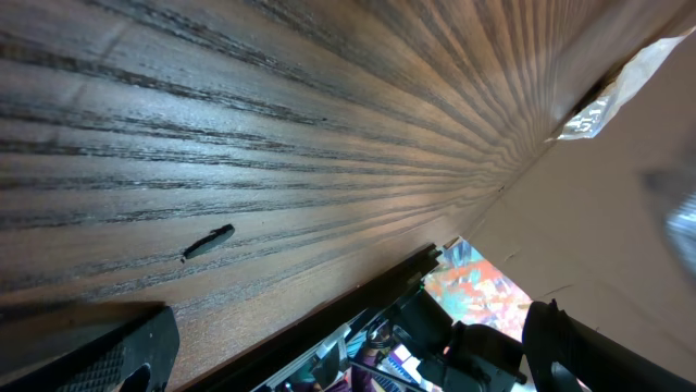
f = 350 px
The real-world distance between the spot at (x=661, y=101) and the spot at (x=27, y=278) is approximately 816 mm.
The real-world distance between the spot at (x=661, y=295) and the spot at (x=675, y=200) is approximately 174 mm.
The real-world distance between the spot at (x=551, y=362) and the spot at (x=410, y=247) is approximately 291 mm.
Comparing the spot at (x=410, y=247) with the spot at (x=661, y=101), the object at greater depth is the spot at (x=661, y=101).
Of the spot at (x=551, y=362) and the spot at (x=661, y=295), the camera is farther from the spot at (x=661, y=295).
Comparing the spot at (x=550, y=323) and the spot at (x=675, y=200), the more distant object is the spot at (x=675, y=200).
